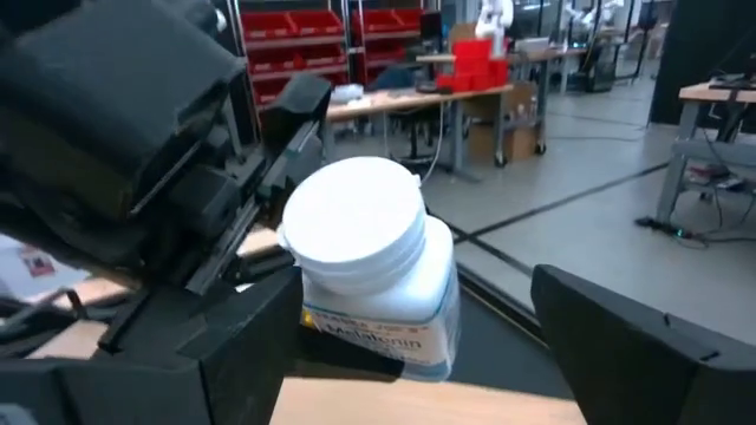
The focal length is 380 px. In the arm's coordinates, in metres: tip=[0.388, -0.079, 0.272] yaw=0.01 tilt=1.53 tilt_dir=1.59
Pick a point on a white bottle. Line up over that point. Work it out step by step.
White bottle: at (371, 248)
Going straight down, the gripper lands at: (416, 279)
Offset right in the image: about -0.012 m
Offset up in the image: about -0.002 m
Image right, in the arm's axes = (cos(yaw), sin(yaw)) = (cos(0.01), sin(0.01)) = (1.000, 0.010)
Image up, in the arm's axes = (-sin(yaw), cos(yaw)) = (-0.010, 1.000)
Move = offset right * image right + offset up * image up = -0.012 * (1.000, 0.010) + (-0.002) * (-0.010, 1.000) = (-0.012, -0.002) m
Target = tip + move = (0.388, -0.079) + (-0.012, -0.002) = (0.376, -0.081) m
Length of the move = sqrt((-0.012)^2 + (-0.002)^2) = 0.012 m
Lined up before the move (within 0.02 m)? 0.012 < 0.02, so yes
